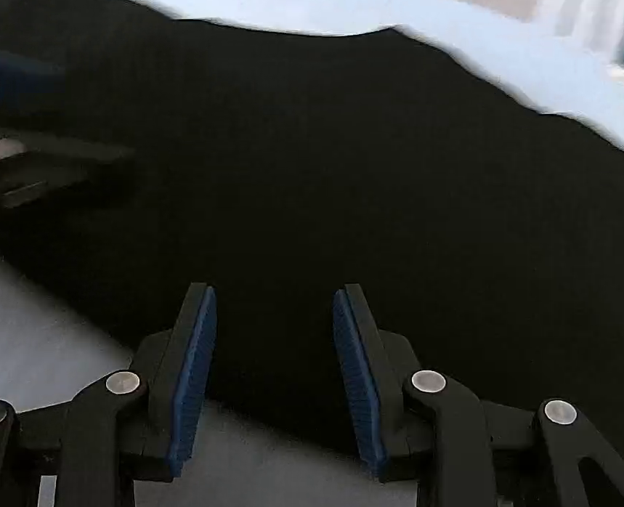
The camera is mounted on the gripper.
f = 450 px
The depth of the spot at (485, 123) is 20 cm.
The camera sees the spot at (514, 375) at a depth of 12 cm.
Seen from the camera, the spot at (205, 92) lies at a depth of 18 cm.
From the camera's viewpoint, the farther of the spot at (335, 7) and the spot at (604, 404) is the spot at (335, 7).
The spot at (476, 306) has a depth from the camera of 14 cm.
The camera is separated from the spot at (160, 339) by 9 cm.
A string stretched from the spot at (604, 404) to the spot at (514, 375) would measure 4 cm.
